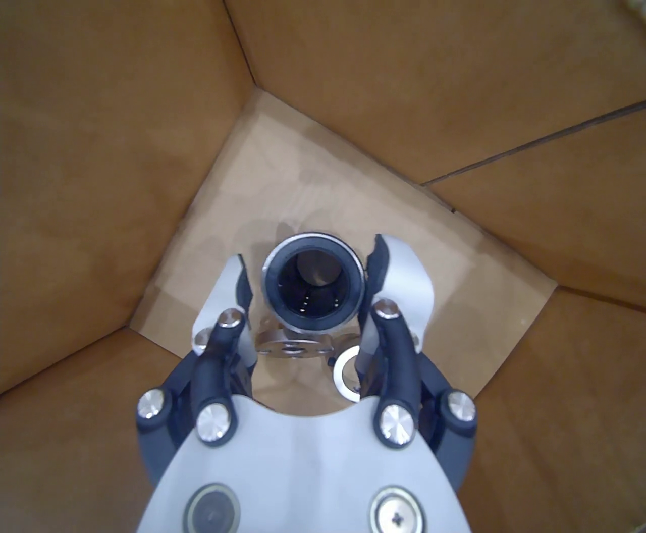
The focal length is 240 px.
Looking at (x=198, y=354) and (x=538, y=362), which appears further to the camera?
(x=538, y=362)

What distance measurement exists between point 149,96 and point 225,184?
8.8 cm

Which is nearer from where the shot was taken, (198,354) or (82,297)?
(198,354)

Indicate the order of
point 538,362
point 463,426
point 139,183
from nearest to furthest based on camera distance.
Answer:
point 463,426
point 139,183
point 538,362

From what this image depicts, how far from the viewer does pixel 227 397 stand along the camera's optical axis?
0.204 feet

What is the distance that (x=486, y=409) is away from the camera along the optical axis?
0.604 ft

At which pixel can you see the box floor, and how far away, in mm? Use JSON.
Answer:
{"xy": [303, 166], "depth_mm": 184}

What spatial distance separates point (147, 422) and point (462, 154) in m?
0.16

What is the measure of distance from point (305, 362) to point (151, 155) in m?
0.18

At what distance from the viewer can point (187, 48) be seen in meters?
0.10

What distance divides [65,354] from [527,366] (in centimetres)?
32.8

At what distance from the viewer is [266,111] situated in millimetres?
181

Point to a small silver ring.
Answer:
(348,376)

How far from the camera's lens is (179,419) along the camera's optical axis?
0.07 metres

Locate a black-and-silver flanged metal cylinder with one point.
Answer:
[313, 283]

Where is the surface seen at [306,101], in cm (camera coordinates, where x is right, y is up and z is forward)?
(-0.3, 10.4, 16.0)

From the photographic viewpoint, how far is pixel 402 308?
0.08 m

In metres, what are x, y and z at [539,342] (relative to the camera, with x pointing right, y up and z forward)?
(0.184, -0.070, 0.175)

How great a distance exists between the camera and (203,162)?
172mm

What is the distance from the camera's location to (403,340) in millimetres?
74
